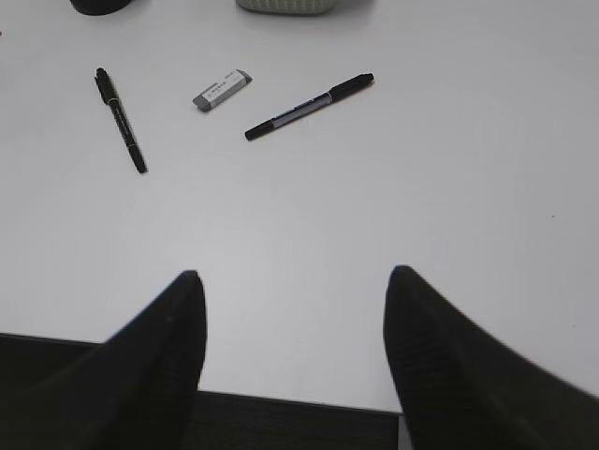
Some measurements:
What's the distance between the gripper's fingertips and the eraser located at column 223, row 91?
A) 35.8 cm
B) 17.1 cm
A) 35.8 cm
